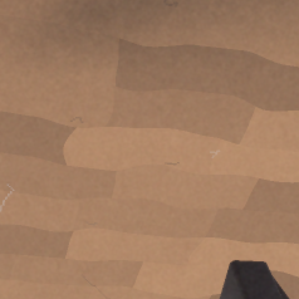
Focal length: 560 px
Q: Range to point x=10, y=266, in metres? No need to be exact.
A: ~0.22 m
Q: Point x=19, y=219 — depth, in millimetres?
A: ~208 mm
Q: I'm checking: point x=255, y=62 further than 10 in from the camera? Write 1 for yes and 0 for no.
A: 0
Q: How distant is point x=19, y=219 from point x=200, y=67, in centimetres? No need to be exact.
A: ~9 cm
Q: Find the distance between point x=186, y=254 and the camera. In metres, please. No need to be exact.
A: ~0.23 m
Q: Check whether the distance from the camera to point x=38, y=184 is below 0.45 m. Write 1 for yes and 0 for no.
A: 1
